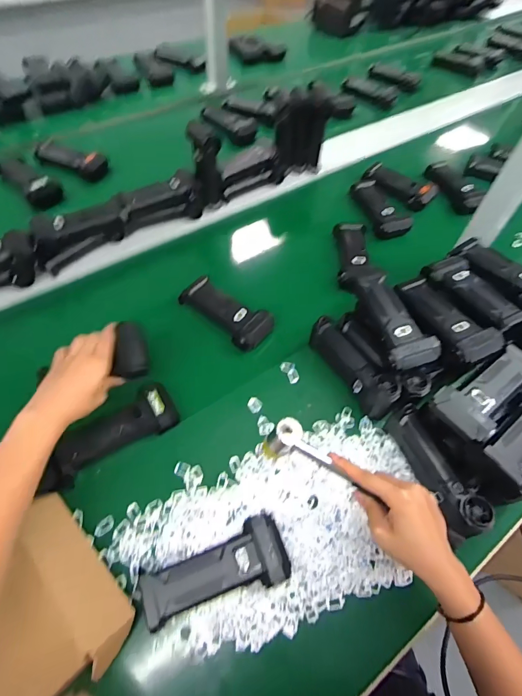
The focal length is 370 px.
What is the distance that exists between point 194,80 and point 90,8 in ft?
1.766

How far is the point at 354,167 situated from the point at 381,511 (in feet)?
2.512

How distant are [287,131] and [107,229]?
446mm

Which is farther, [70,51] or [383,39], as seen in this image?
[383,39]

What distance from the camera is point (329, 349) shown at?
0.553m

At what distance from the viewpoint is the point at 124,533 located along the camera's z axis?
1.436 feet

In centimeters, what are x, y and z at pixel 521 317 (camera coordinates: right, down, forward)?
(35.5, -4.1, 50.8)

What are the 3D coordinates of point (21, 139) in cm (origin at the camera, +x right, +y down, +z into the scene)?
(-62.9, -54.8, 98.2)

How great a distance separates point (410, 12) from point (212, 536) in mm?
1904

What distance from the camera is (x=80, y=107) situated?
1.019 meters

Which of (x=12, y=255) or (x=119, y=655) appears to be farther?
(x=12, y=255)

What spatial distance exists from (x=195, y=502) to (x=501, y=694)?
0.343m

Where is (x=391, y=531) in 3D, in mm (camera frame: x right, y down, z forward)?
(129, 182, 369)

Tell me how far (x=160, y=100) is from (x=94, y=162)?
16.47 inches

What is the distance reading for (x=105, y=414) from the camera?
566 mm

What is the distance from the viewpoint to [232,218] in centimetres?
83.4

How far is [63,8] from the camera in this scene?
123.5cm

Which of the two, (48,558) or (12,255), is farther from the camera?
(12,255)

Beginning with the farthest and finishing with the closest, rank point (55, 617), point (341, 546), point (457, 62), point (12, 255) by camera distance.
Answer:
point (457, 62) > point (12, 255) > point (341, 546) > point (55, 617)

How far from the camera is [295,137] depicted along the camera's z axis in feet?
2.692

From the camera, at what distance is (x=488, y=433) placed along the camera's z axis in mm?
411

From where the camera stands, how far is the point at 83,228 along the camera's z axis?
633mm

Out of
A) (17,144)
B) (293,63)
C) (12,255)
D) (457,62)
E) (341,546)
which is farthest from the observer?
(293,63)
